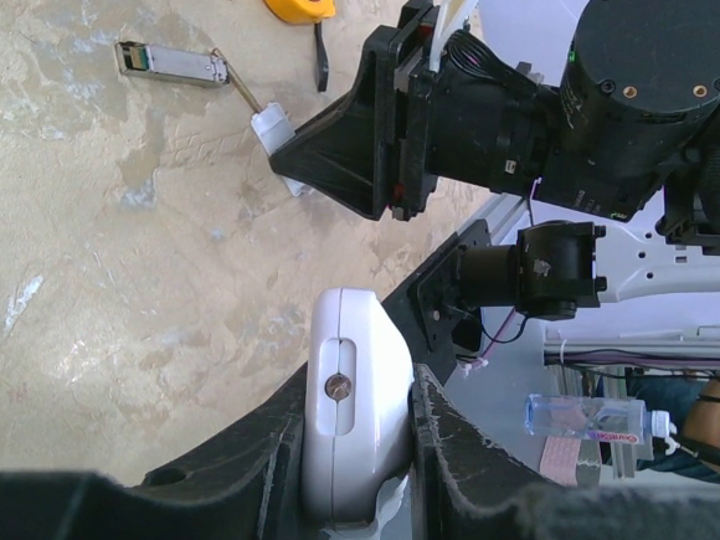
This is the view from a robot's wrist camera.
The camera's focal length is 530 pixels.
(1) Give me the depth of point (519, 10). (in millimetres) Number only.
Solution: 685
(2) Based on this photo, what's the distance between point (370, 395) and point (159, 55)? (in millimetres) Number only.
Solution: 225
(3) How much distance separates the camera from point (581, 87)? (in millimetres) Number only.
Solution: 184
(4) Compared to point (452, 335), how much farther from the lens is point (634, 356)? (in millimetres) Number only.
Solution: 230
